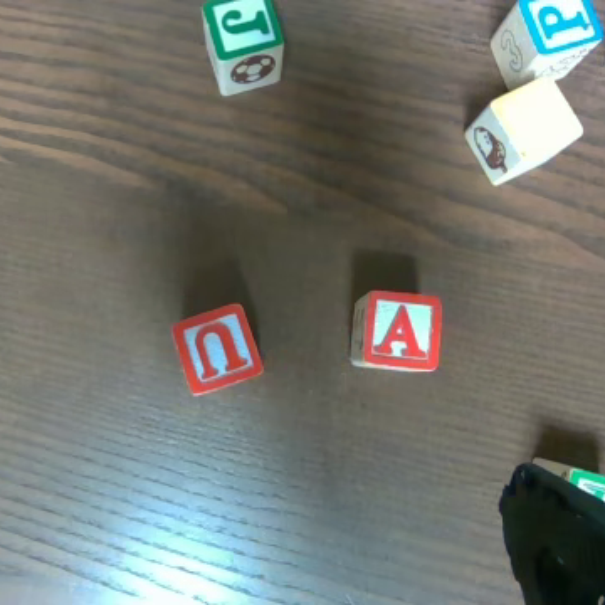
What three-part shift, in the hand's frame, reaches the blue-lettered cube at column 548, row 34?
Right 13.4 cm / up 7.4 cm / forward 18.9 cm.
